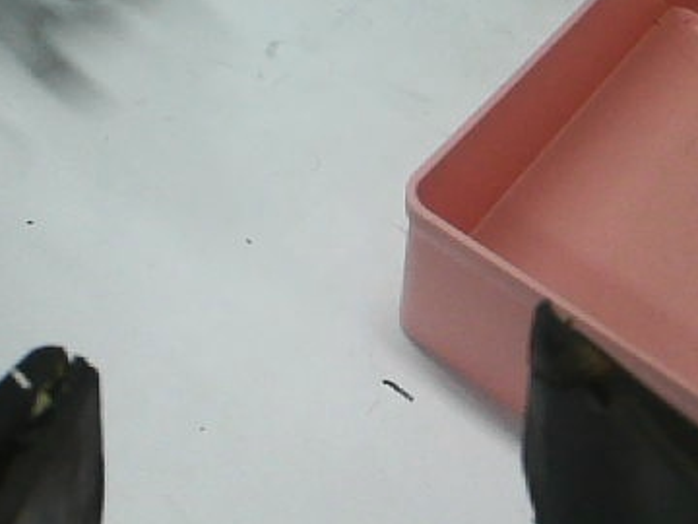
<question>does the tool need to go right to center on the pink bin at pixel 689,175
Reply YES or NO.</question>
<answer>YES</answer>
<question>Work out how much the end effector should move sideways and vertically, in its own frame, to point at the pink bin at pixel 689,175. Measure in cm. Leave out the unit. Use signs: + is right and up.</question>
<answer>(20.5, -12.0)</answer>
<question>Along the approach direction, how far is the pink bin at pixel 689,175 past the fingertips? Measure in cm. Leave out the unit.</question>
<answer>37.1</answer>
